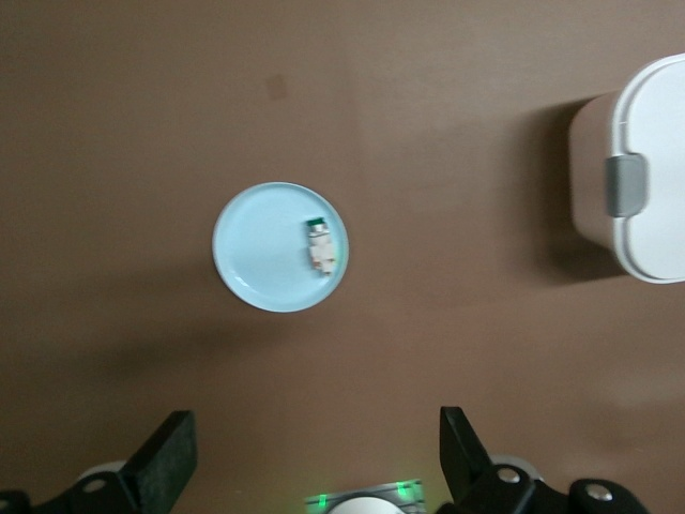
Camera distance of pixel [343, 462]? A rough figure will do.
About 68 centimetres
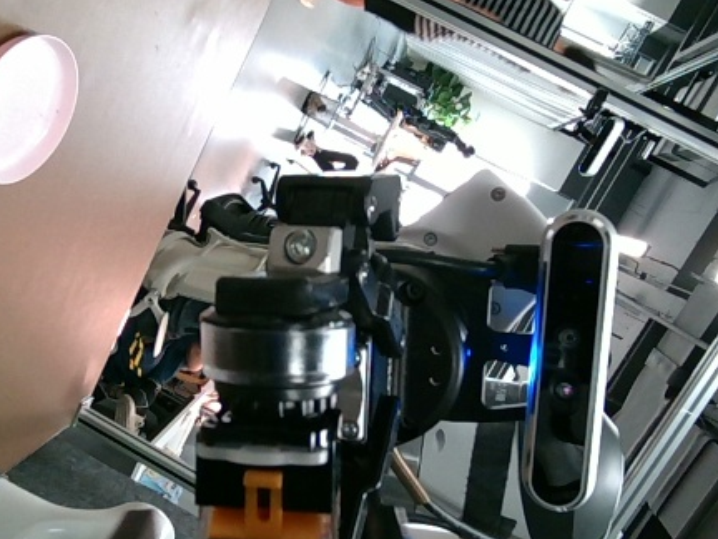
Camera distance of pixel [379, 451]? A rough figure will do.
About 19 centimetres
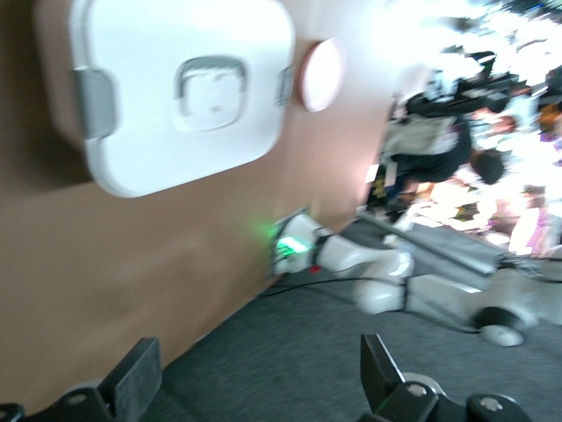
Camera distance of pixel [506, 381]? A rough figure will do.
About 106 centimetres
